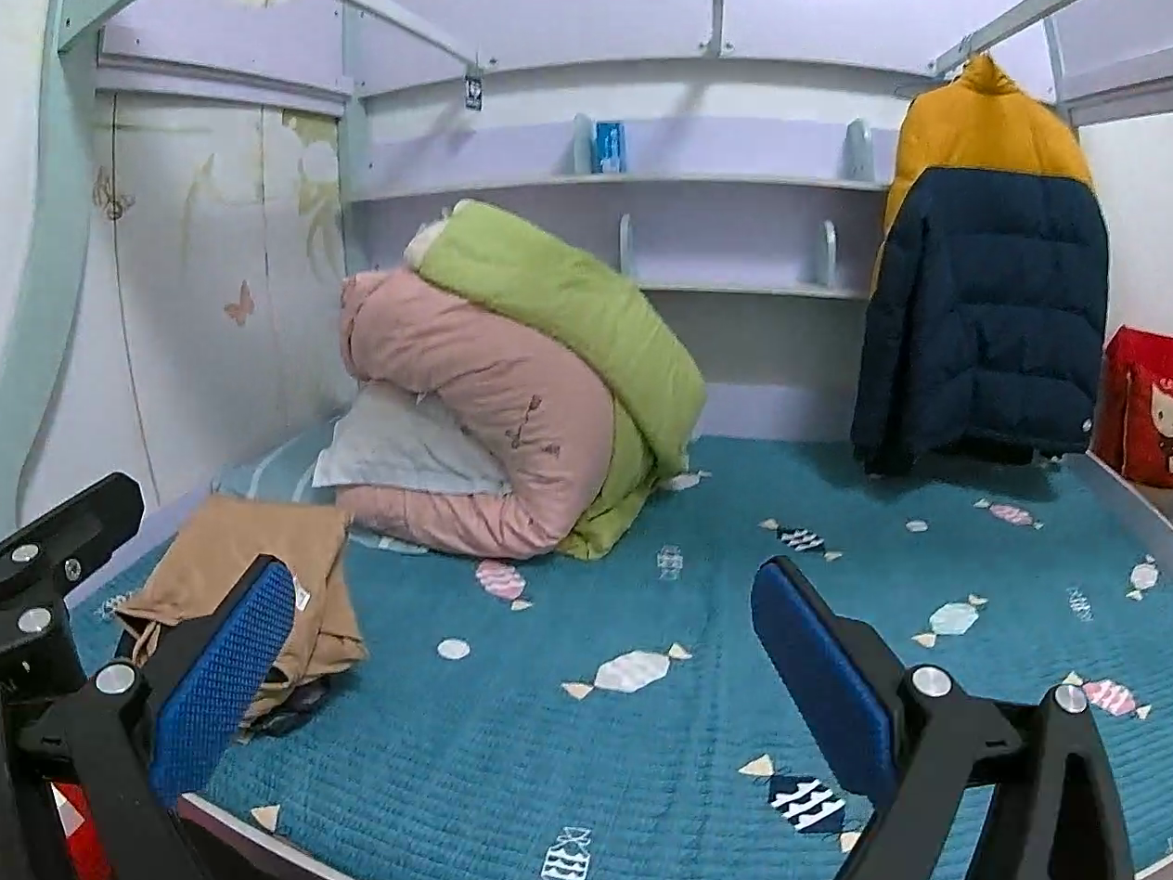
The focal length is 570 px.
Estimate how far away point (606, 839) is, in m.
0.43
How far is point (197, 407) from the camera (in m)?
1.02
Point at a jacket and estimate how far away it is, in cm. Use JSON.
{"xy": [986, 317], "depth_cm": 80.3}
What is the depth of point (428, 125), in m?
1.39
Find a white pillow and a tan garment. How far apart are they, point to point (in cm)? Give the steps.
White pillow: at (398, 439), depth ≈ 97.6 cm
Tan garment: at (228, 532), depth ≈ 62.6 cm
Gap in the image plane ≈ 17.6 cm
Depth gap = 97.6 − 62.6 = 35.0 cm
Straight-line distance = √(gap in the image plane² + depth gap²) = √(17.6² + 35.0²) = 39.2 cm
